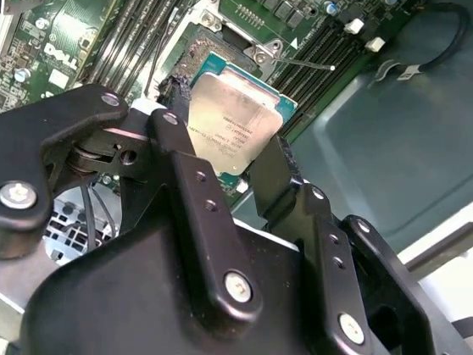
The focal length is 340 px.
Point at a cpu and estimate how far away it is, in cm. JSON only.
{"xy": [233, 120], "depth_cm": 15.0}
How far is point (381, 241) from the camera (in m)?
0.114
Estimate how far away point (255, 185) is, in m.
0.153
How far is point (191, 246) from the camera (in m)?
0.069
